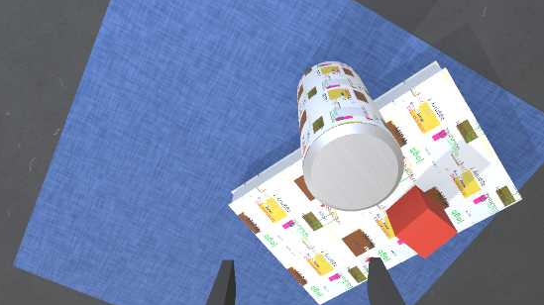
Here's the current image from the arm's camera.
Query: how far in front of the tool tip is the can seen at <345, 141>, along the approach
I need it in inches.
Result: 3 in
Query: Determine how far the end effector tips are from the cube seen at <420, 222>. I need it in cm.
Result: 21 cm
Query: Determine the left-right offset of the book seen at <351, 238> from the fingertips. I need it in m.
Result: 0.06 m to the right
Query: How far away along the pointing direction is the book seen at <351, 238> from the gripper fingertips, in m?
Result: 0.19 m
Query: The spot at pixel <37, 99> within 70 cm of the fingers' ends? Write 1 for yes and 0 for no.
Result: 1
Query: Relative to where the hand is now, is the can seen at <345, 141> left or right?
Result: Right
